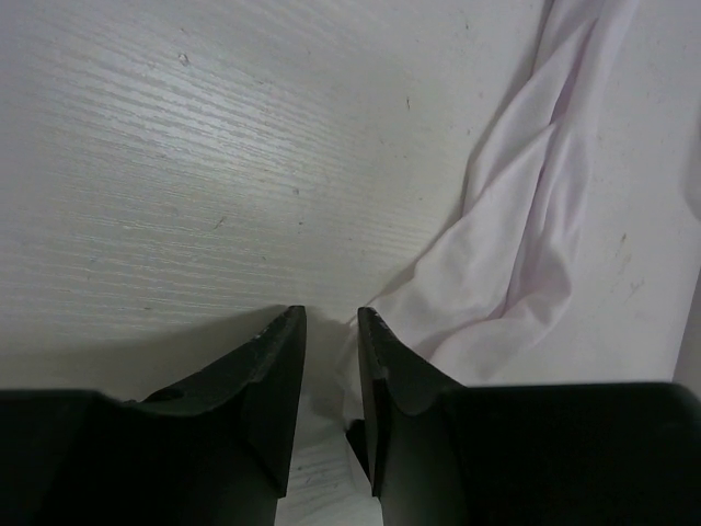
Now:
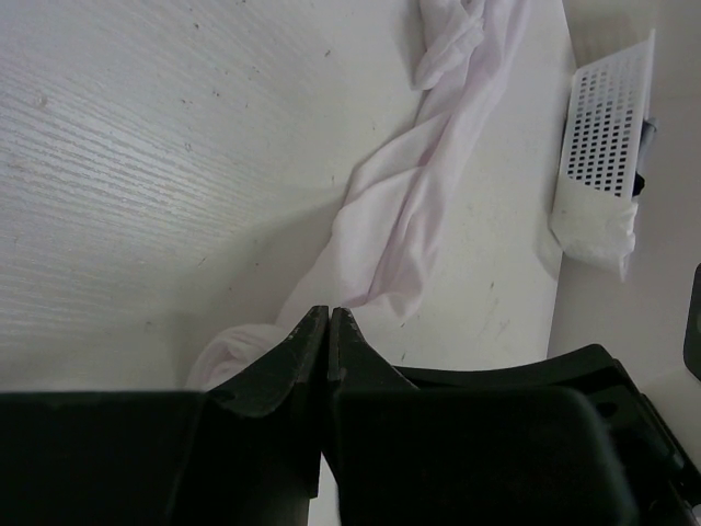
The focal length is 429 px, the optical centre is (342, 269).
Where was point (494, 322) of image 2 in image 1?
[624, 284]
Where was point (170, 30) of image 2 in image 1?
out of view
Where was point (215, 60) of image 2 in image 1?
out of view
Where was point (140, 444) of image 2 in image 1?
on the gripper
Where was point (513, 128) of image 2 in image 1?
[666, 23]
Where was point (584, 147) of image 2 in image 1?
out of view
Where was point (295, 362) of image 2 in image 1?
on the gripper
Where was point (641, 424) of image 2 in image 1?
moved
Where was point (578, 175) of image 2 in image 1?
out of view
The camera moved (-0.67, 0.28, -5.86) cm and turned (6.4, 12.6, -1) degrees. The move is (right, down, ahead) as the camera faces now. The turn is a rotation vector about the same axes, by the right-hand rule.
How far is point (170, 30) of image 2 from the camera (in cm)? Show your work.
Same point in image 1: out of view, so can't triangulate
Depth ≈ 15.4 cm
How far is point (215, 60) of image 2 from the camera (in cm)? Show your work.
Same point in image 1: out of view, so can't triangulate
Depth ≈ 17.0 cm
